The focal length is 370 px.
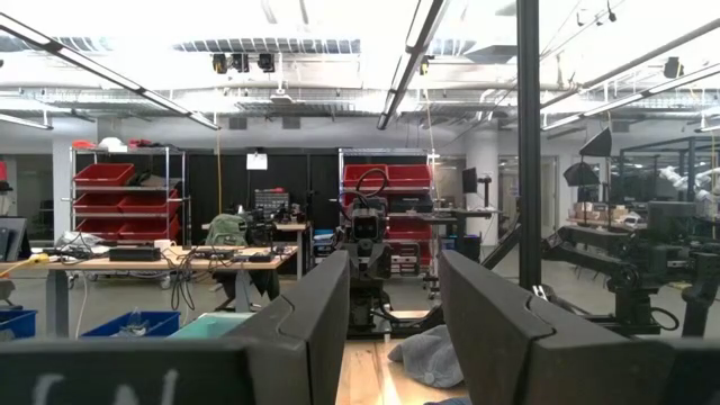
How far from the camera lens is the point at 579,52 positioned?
354.5cm

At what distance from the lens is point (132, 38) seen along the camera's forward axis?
3221 mm

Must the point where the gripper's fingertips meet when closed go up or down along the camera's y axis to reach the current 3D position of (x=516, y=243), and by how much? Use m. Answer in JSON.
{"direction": "down", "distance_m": 0.066}

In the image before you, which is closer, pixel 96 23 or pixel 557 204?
pixel 96 23

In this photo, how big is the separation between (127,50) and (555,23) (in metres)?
3.927

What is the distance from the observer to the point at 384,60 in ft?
12.287

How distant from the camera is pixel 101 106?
4.576 metres

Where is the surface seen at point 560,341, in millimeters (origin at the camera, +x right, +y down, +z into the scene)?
(30, 21, 56)

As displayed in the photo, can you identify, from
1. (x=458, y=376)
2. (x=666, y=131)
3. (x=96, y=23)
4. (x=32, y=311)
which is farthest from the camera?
(x=666, y=131)

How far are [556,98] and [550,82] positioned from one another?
0.310m

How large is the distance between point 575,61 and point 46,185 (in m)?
6.356

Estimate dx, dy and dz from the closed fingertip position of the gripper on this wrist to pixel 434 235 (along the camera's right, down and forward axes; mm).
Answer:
(776, 306, 3889)

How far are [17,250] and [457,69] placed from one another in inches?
159.63

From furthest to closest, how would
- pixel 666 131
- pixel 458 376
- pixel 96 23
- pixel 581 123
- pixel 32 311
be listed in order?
1. pixel 581 123
2. pixel 666 131
3. pixel 96 23
4. pixel 32 311
5. pixel 458 376

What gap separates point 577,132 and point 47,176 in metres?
6.686

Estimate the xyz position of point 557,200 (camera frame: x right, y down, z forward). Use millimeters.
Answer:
(2293, -62, 4275)

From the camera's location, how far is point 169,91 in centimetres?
430.7

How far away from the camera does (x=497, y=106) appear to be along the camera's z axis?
4.599 metres

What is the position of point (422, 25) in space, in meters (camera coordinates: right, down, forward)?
(0.486, -1.480, 2.969)

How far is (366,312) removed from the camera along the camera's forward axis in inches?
30.47

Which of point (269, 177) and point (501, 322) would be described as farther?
point (269, 177)

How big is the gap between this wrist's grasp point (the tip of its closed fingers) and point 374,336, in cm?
70.1

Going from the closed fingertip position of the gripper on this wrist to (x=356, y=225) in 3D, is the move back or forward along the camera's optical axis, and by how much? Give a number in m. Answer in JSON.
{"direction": "forward", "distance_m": 0.541}

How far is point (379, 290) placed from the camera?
2.596 ft

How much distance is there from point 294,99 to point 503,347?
463.1 cm

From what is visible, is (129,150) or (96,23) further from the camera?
(129,150)

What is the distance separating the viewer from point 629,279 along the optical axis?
31.10 inches
